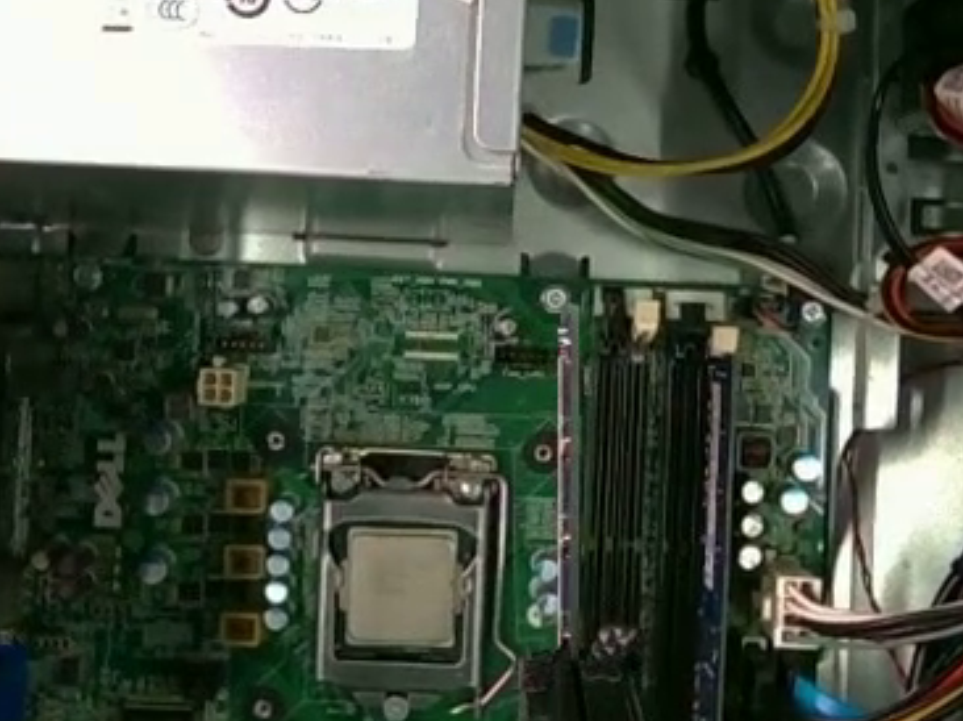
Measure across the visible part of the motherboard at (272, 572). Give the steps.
True size ≈ 20.7 cm
Endpoints: (9, 560), (750, 595)
Size in the image = sqrt((750 - 9)^2 + (595 - 560)^2) = 742 px
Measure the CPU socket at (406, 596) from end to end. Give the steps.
True size ≈ 6.6 cm
Endpoints: (402, 689), (413, 450)
Size in the image = sqrt((413 - 402)^2 + (689 - 450)^2) = 239 px
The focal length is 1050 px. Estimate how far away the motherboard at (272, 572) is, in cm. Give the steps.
Depth = focal length * true size / size in the image = 1050 * 20.7 / 742 = 29.3 cm
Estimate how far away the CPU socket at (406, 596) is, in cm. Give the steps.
Depth = focal length * true size / size in the image = 1050 * 6.6 / 239 = 29.0 cm
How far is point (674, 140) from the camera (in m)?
0.308
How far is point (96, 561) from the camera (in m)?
0.293
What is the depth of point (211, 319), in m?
0.295
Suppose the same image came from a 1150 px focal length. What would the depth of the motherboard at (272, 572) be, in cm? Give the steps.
Depth = focal length * true size / size in the image = 1150 * 20.7 / 742 = 32.1 cm
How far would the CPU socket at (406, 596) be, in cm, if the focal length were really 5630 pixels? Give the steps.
Depth = focal length * true size / size in the image = 5630 * 6.6 / 239 = 155.5 cm
